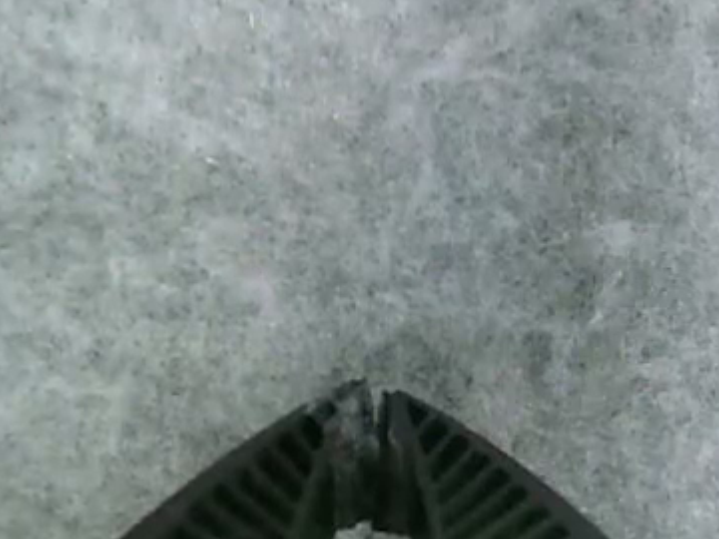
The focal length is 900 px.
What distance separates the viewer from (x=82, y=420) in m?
0.14

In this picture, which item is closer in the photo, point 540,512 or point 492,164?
point 540,512

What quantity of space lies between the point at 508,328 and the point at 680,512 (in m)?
0.05

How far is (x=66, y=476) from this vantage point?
0.446 feet

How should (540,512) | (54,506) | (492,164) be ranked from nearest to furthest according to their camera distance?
(540,512) → (54,506) → (492,164)

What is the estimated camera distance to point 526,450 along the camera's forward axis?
152mm

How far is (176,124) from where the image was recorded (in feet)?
0.48

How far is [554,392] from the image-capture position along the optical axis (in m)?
0.15

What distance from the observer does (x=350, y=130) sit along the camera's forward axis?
0.15 meters

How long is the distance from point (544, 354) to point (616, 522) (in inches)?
1.27

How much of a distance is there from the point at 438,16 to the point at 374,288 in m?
0.05

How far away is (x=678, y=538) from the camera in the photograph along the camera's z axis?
15.8 centimetres

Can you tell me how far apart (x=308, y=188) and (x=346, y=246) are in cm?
1.1

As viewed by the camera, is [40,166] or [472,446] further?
[40,166]

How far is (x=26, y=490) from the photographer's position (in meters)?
0.14

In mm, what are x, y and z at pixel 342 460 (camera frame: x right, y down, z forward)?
(-2, 25, 118)

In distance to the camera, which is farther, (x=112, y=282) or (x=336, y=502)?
(x=112, y=282)

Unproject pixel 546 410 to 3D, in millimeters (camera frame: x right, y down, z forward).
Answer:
(32, 25, 154)

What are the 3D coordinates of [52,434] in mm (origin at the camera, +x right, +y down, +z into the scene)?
(-44, 24, 136)

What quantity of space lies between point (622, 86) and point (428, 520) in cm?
9.7

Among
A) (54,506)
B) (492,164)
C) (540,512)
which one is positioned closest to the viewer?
(540,512)

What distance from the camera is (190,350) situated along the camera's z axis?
14.1 centimetres
